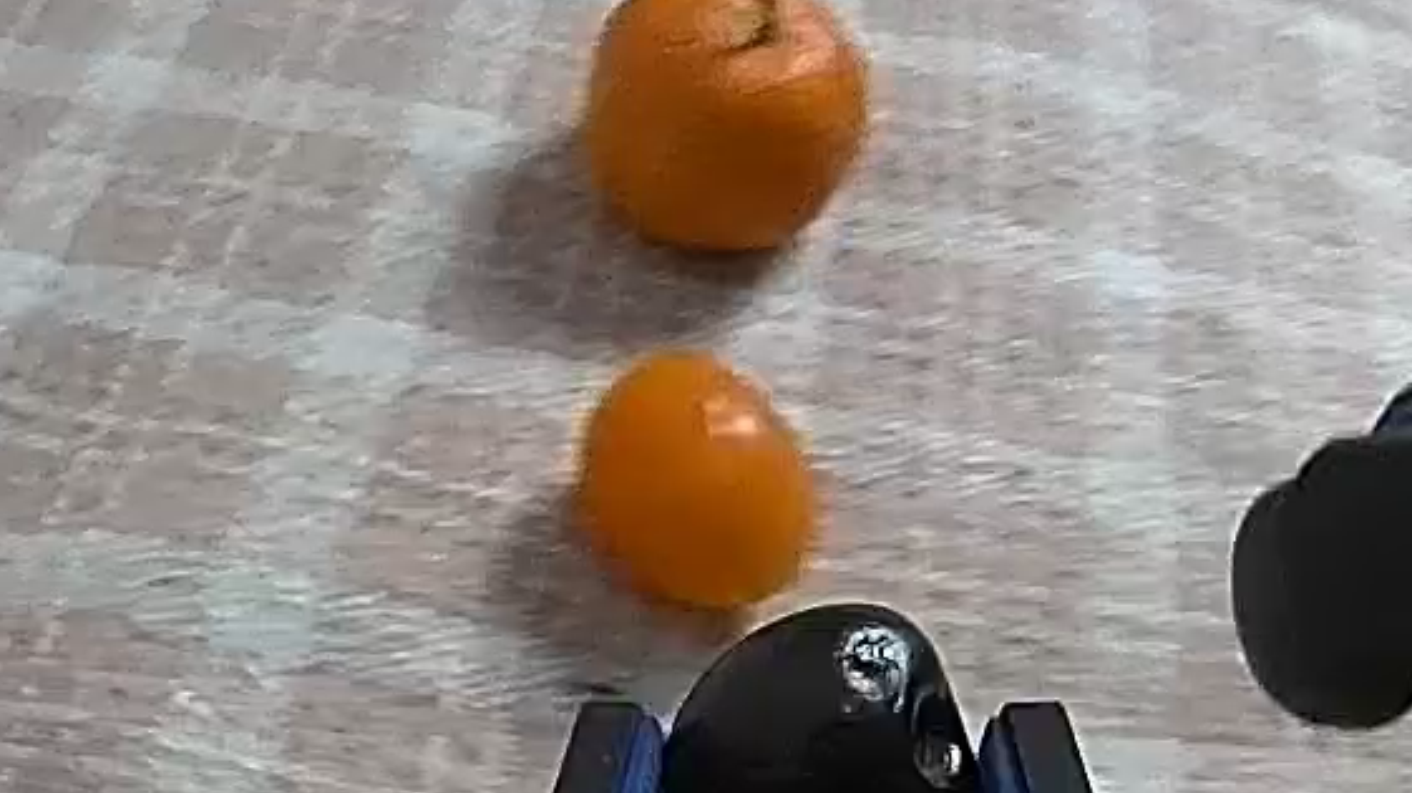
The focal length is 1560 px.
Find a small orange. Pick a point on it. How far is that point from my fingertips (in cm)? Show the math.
Where the fingertips would meet: pixel (820, 752), depth ≈ 13.1 cm
Small orange: pixel (693, 479), depth ≈ 15.9 cm
Forward = object depth - fingertip depth = 15.9 - 13.1 = 2.8 cm
Right of the fingertips ≈ -1.3 cm
Down from the fingertips ≈ -2.1 cm
Total distance = sqrt(forward^2 + right^2 + down^2) = sqrt(2.8^2 + (-1.3)^2 + (-2.1)^2) = 3.7 cm
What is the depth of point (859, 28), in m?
0.239
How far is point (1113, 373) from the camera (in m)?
0.206
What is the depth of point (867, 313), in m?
0.202
